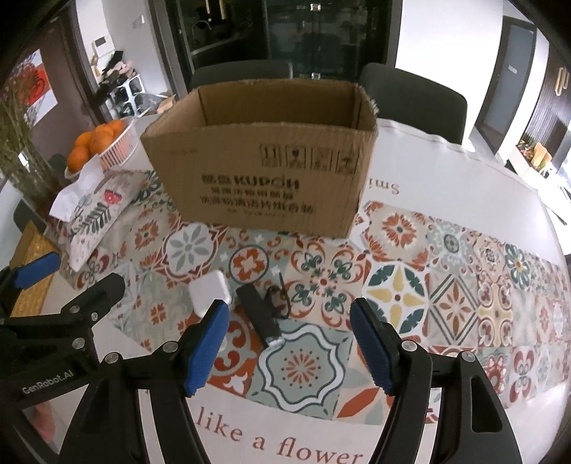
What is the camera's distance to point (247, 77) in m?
0.490

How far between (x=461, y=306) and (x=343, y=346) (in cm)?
17.2

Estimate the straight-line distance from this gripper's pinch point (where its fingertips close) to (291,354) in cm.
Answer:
11.0

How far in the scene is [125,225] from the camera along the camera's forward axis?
0.313 m

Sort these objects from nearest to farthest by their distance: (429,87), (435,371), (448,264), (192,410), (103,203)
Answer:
1. (435,371)
2. (192,410)
3. (448,264)
4. (103,203)
5. (429,87)

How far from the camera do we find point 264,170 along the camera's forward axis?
0.191 metres

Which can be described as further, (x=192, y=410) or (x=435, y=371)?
(x=192, y=410)

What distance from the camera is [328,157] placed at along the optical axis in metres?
0.166

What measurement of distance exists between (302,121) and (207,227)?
0.202 meters

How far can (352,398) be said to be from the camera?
0.179 m

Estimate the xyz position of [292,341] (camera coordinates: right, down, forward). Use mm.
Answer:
(3, 100, 216)

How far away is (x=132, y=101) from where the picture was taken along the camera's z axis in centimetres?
114.0

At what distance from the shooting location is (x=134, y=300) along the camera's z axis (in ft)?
0.797

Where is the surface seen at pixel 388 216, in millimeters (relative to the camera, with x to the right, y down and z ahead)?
(143, -43, 292)

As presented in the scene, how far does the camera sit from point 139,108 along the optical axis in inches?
47.56

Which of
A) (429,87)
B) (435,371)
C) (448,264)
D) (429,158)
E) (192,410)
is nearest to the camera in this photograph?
(435,371)

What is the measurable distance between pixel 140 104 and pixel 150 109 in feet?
0.463

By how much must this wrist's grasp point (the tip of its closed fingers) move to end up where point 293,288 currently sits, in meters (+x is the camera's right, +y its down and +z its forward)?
(0.005, 0.011, 0.117)

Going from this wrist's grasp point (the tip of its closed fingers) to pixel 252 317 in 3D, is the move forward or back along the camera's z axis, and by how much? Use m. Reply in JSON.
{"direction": "forward", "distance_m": 0.075}

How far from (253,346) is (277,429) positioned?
97 millimetres

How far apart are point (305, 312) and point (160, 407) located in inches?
7.74

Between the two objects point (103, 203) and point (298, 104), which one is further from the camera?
point (103, 203)

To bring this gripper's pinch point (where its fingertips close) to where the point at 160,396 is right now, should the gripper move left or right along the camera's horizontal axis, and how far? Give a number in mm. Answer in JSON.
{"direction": "left", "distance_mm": 42}

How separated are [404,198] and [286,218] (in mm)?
199

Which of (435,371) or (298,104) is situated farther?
(298,104)

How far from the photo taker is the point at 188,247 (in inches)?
11.08

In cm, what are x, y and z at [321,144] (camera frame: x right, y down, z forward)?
(2.5, -7.9, 15.6)
